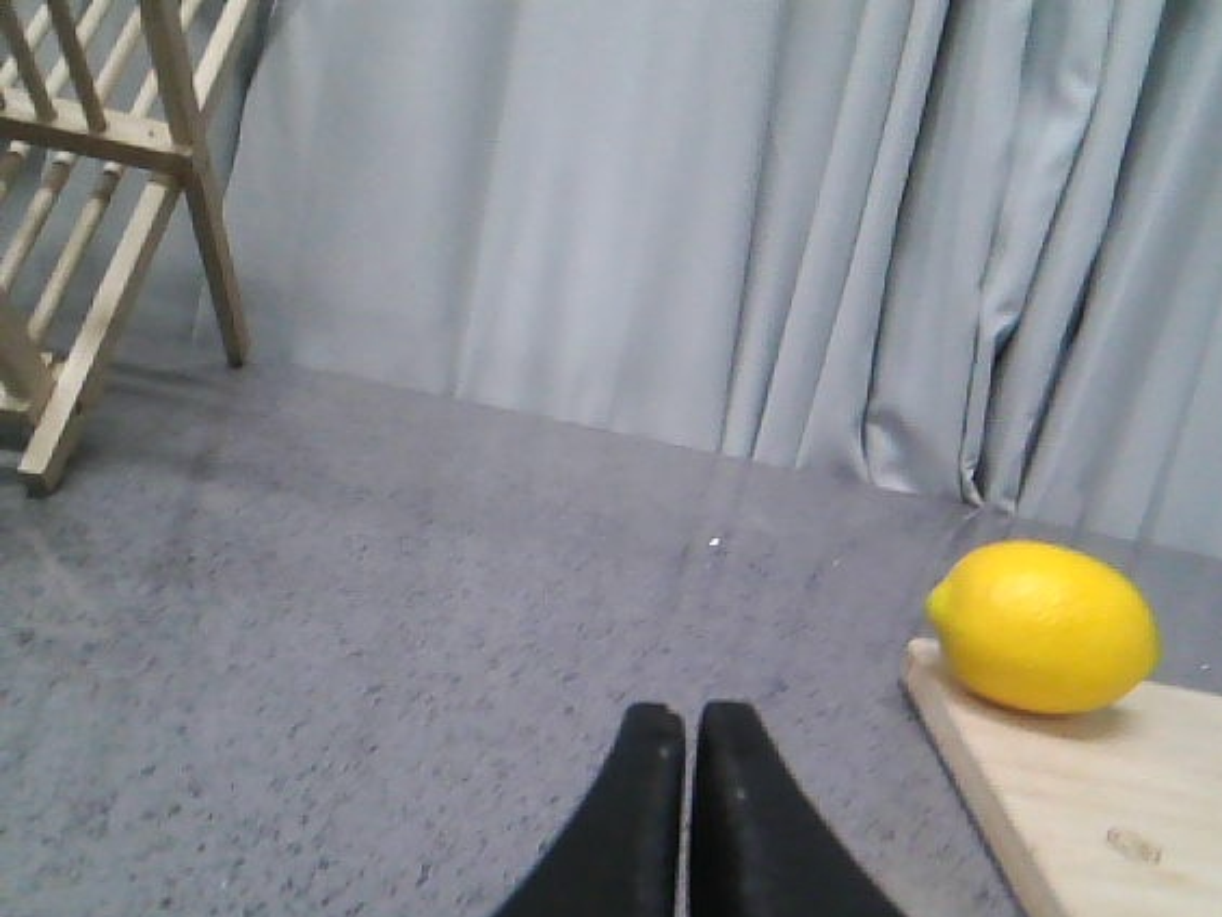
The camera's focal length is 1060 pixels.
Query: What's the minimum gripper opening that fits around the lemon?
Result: About 8.4 centimetres.
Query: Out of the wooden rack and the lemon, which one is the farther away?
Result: the wooden rack
